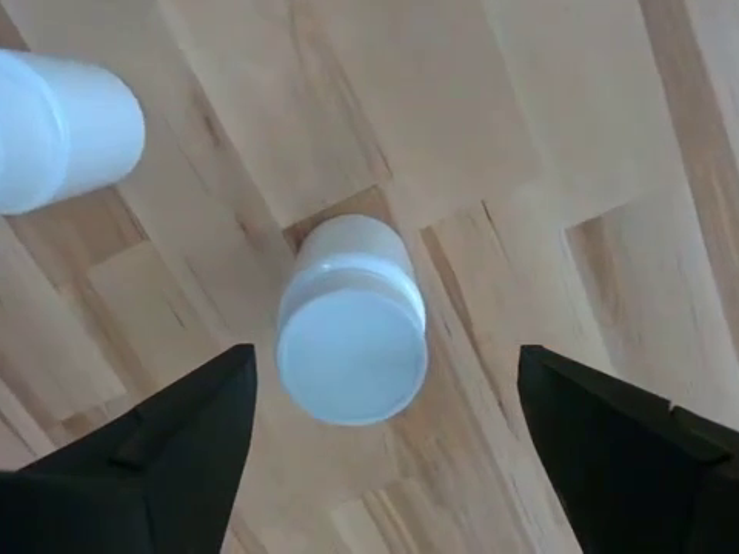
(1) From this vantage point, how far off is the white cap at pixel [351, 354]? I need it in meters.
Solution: 0.115 metres
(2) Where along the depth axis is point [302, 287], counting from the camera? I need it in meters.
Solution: 0.122 metres
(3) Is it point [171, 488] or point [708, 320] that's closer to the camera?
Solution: point [171, 488]
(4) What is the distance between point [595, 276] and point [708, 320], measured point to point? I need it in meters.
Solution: 0.049 metres
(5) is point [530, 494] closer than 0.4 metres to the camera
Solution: yes
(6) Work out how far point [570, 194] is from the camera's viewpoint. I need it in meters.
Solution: 0.176 metres
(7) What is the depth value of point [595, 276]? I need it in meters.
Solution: 0.186 metres
